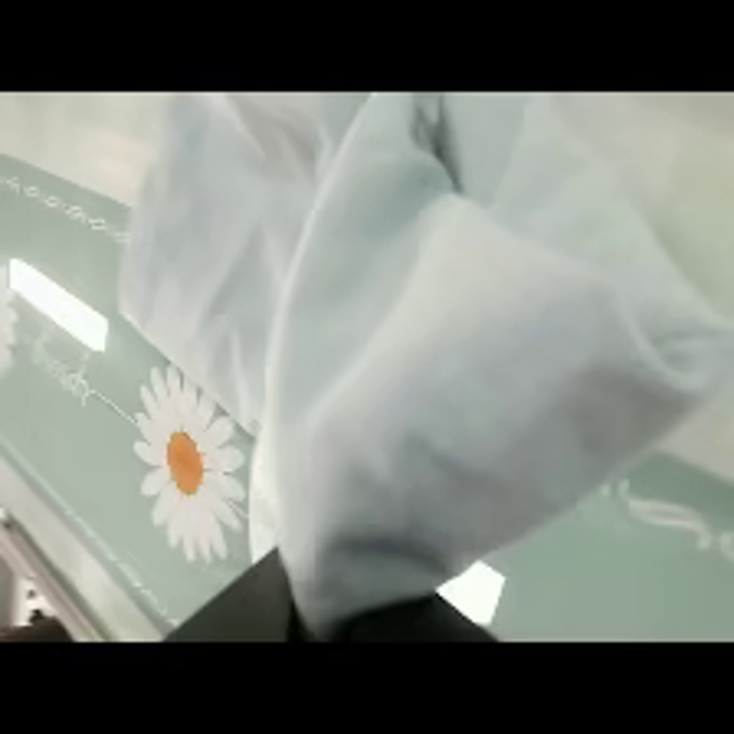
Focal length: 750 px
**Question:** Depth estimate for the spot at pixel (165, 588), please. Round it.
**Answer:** 21 in.

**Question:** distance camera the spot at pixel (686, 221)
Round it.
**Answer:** 9 in.

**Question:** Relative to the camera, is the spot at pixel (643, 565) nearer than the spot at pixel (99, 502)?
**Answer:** Yes.

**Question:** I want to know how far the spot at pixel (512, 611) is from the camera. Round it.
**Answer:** 12 in.

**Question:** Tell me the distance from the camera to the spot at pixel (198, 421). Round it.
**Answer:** 18 in.

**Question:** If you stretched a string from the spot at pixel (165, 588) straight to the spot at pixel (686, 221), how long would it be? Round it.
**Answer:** 16 in.

